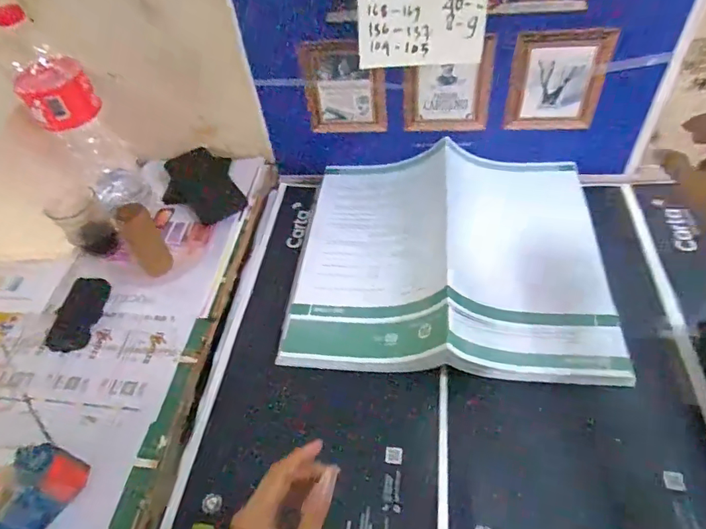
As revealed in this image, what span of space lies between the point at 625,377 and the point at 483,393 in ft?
0.52

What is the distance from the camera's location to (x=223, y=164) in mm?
852

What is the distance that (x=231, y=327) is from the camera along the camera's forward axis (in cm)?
65.6

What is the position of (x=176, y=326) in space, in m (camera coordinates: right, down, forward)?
(-0.232, 0.082, 0.628)

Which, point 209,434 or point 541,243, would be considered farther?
point 541,243

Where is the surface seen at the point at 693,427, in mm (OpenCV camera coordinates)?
(371, 178, 518)

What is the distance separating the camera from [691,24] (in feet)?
1.96

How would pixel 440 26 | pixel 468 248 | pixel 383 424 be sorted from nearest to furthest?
pixel 383 424, pixel 440 26, pixel 468 248

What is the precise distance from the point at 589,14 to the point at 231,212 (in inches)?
22.61

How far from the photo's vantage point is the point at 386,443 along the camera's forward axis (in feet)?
1.75

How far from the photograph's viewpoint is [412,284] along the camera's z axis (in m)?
0.67

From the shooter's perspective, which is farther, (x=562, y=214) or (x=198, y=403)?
(x=562, y=214)

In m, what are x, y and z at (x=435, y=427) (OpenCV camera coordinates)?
(0.094, 0.185, 0.538)

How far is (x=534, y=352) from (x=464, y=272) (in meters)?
0.15

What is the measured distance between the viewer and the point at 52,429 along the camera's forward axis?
545 millimetres

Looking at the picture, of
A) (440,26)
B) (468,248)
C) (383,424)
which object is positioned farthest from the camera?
(468,248)

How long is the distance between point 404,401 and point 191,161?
573 millimetres

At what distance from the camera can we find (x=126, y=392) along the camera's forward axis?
1.852 feet

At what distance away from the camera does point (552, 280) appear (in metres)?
0.64

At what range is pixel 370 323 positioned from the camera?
0.61m

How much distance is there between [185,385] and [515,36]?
62.0 centimetres

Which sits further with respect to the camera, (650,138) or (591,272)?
(650,138)

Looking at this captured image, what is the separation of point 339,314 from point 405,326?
9.3 centimetres
